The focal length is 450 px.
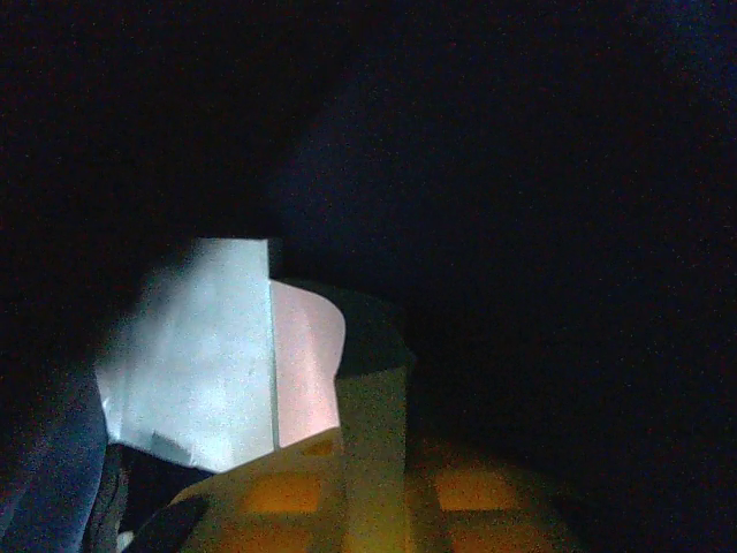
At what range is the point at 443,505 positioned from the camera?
6.8cm

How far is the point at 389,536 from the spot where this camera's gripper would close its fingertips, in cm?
2.5

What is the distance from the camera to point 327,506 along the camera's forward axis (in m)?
0.06

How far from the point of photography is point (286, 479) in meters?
0.07

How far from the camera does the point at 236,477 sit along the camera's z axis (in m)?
0.07

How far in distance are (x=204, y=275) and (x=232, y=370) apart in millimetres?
33

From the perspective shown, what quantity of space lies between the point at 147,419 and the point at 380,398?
0.14 metres

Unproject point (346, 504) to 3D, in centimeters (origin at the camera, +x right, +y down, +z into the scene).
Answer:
(-0.4, 3.3, 6.7)

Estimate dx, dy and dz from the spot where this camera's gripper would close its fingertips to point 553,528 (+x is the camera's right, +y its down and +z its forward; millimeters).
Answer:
(22, -4, -37)

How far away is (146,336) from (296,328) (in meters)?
0.06

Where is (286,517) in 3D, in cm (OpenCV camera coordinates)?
(-1.1, 3.1, 5.9)

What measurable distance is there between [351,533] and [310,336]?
70 millimetres

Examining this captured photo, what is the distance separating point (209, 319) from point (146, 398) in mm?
43

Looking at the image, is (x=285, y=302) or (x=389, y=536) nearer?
(x=389, y=536)

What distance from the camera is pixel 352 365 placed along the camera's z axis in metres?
0.06

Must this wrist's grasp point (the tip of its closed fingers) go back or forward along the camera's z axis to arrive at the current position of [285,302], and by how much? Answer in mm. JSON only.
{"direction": "forward", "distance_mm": 43}

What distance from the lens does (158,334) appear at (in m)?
0.15

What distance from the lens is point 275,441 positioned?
5.99 inches

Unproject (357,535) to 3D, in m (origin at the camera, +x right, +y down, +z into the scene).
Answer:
(-0.002, 0.037, 0.066)

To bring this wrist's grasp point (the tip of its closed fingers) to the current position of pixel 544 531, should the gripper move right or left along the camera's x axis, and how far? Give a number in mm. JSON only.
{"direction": "right", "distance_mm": 21}

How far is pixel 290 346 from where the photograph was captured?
0.454 ft

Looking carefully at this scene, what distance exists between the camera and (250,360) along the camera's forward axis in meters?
0.15

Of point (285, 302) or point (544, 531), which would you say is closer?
point (544, 531)

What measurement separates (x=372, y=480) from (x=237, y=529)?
1.9 centimetres
